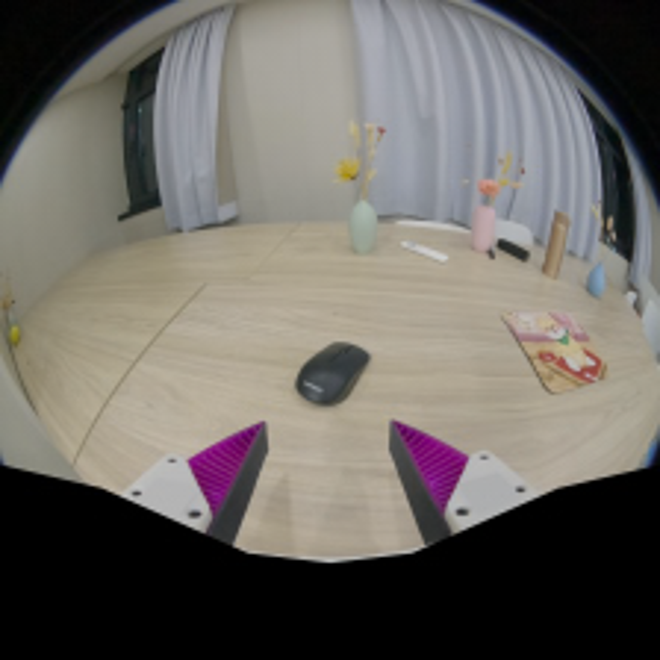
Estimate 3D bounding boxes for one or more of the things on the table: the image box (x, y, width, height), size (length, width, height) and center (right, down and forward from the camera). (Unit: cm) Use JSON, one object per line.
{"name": "black computer mouse", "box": [298, 342, 70, 65], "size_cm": [8.6, 5.4, 3.3], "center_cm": [0.6, 5.3, 30.0]}

